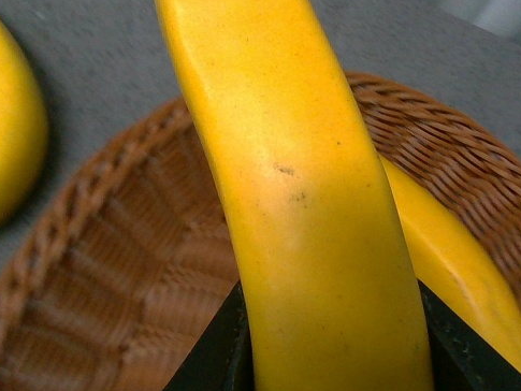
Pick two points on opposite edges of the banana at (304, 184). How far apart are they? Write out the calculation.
Actual span ≈ 3.1 cm
Endpoints: (223, 204), (381, 166)
Apparent span = √((381 - 223)² + (204 - 166)²) = 163 px
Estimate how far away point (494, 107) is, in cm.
34.7
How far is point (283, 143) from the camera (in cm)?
7.5
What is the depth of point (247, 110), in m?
0.08
